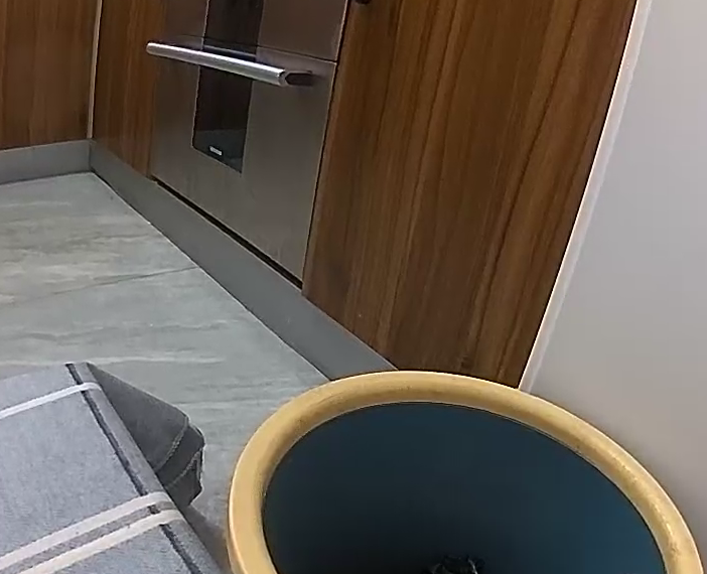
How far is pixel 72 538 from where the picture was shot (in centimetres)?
26.8

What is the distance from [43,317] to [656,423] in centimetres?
87.9

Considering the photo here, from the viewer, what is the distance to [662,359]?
1.161 ft

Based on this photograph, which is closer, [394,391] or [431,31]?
[394,391]

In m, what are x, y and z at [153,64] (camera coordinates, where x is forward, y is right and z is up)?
(1.193, -0.407, 0.480)

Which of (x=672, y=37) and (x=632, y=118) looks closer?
(x=672, y=37)

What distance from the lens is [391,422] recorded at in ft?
1.267

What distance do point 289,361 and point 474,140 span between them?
44.5 cm

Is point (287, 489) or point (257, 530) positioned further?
point (287, 489)

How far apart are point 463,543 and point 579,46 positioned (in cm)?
42.1

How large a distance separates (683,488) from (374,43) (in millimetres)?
561

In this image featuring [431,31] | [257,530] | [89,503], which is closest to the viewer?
[257,530]

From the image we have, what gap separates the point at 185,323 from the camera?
0.942 meters

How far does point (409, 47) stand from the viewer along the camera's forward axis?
0.640m

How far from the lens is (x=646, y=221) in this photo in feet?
1.164

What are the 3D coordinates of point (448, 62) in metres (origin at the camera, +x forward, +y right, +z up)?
(0.601, 0.095, 0.233)

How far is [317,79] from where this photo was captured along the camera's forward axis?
76.9 centimetres

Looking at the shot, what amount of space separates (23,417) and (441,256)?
1.442 feet

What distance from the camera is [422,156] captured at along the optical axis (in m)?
0.647

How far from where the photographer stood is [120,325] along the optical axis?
0.907 meters

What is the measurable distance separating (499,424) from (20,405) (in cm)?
31.5

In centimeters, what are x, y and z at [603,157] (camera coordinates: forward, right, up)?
(37.5, 16.0, 9.0)

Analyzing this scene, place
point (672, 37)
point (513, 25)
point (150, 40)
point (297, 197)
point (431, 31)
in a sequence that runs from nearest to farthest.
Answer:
point (672, 37) < point (513, 25) < point (431, 31) < point (297, 197) < point (150, 40)
